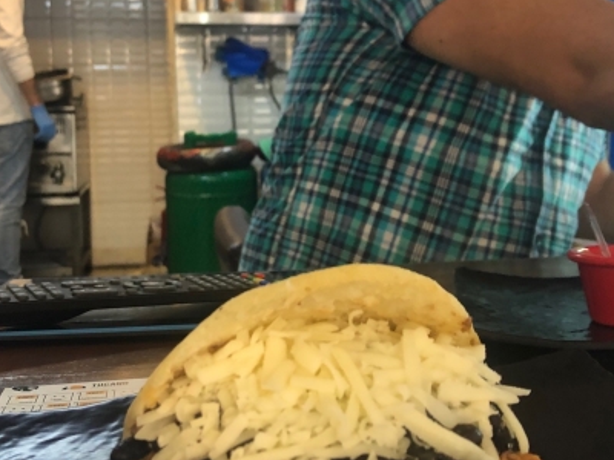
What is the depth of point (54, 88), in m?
3.986
